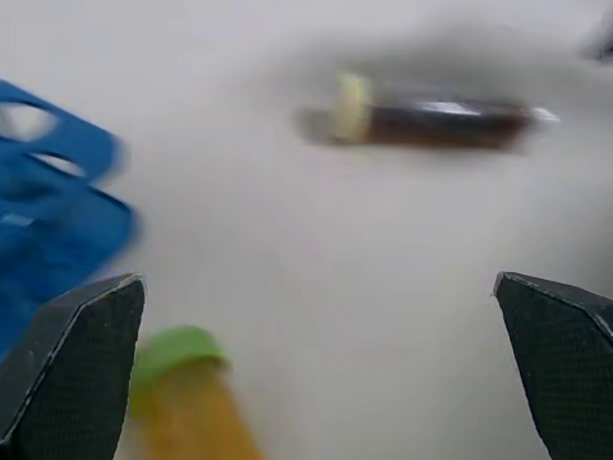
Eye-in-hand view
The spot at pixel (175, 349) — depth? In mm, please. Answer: 141 millimetres
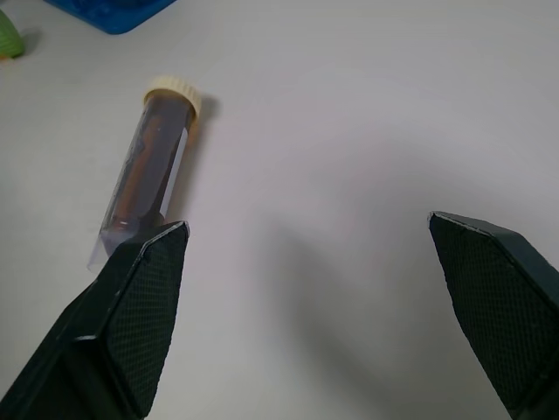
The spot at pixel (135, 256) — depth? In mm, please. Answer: 69 millimetres
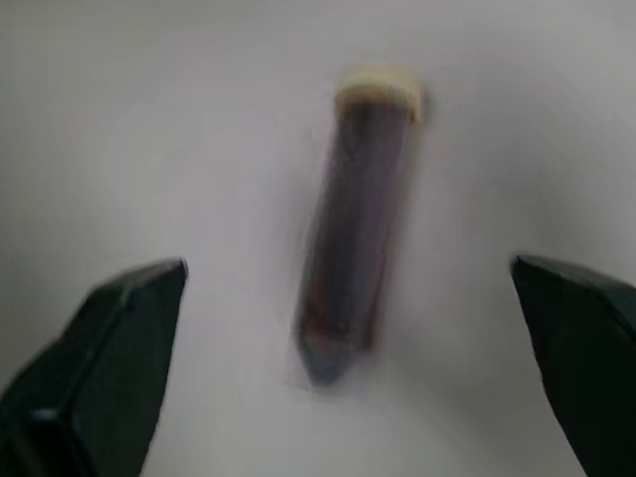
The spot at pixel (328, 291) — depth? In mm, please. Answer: 151 millimetres
